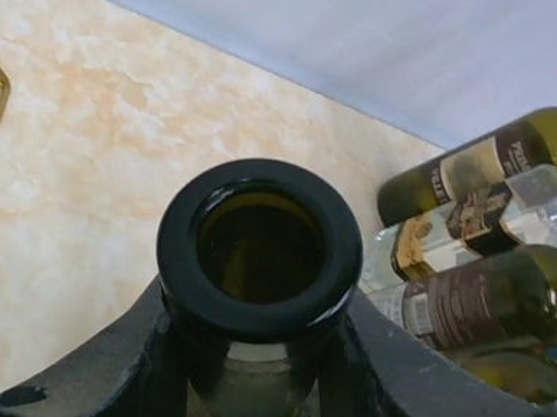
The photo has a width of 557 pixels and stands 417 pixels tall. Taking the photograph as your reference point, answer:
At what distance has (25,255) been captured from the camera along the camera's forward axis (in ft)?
1.311

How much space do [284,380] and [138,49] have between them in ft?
1.510

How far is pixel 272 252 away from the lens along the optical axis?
118 mm

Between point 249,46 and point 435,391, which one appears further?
point 249,46

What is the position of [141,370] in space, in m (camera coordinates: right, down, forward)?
(-0.019, 0.022, 0.084)

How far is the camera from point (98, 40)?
49.6cm

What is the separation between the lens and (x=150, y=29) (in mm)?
535

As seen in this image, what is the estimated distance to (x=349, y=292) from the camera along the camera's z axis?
9.6 centimetres

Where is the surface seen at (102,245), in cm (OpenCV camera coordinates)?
(-12.5, 2.6, 43.8)

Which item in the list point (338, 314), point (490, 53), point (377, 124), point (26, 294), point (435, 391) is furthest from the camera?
point (377, 124)

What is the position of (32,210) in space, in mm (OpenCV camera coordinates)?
(-166, 1, 412)

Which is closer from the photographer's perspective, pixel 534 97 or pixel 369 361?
pixel 369 361

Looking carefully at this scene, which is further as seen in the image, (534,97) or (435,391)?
(534,97)

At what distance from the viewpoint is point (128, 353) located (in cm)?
9.0

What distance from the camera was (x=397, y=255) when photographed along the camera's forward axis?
22.74 inches

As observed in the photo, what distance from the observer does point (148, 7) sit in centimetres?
55.3

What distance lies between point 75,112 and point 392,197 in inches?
13.11

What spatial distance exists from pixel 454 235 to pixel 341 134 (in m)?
0.184

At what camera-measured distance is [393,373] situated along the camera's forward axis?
8.3cm

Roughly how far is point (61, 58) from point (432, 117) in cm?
45.5

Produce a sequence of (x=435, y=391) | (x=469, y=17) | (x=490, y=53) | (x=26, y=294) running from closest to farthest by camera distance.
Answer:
(x=435, y=391)
(x=26, y=294)
(x=469, y=17)
(x=490, y=53)

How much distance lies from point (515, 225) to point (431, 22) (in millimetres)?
227

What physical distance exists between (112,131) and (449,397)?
0.436 m
